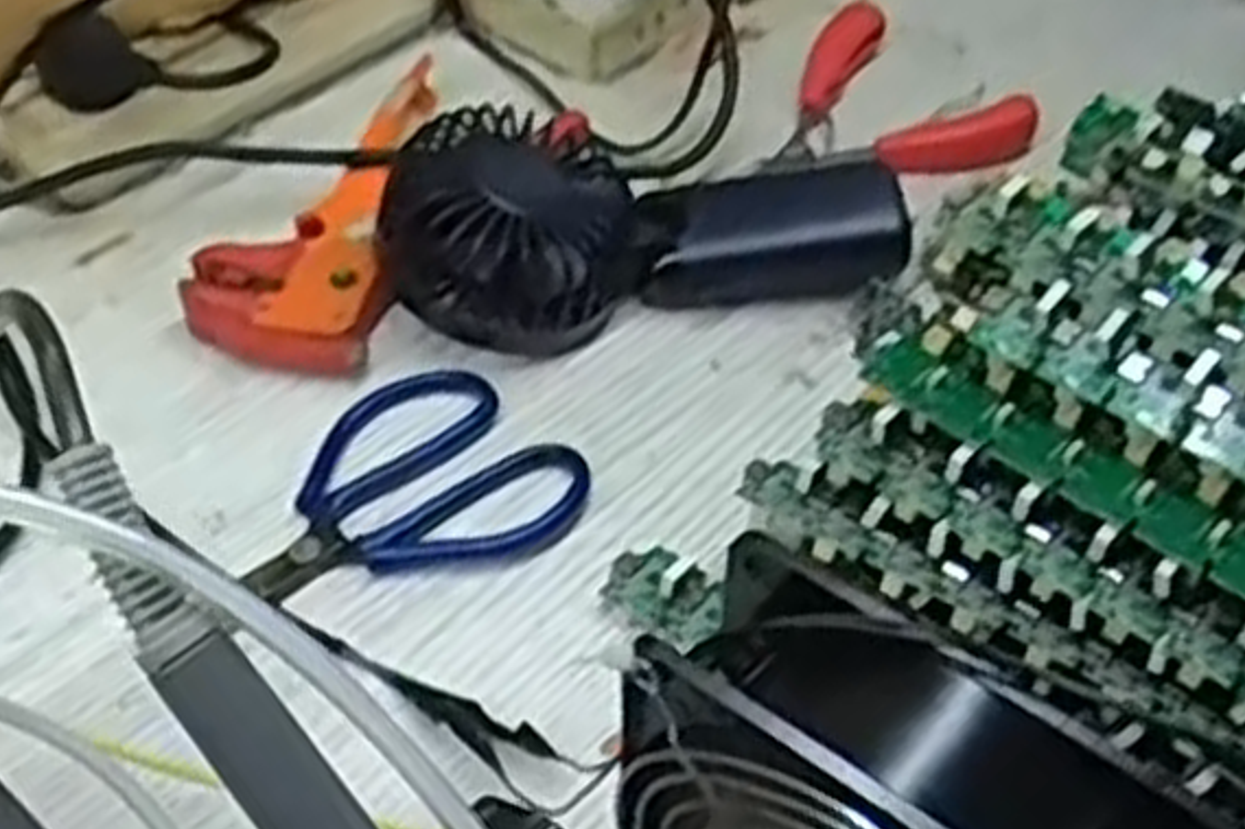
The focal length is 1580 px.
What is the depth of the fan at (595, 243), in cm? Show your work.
Opposite edges: (381, 195), (907, 264)
True size ≈ 18.7 cm
Size in the image = √((907 - 381)² + (264 - 195)²) = 531 px
Distance = focal length × true size / size in the image = 1580 × 18.7 / 531 = 55.6 cm
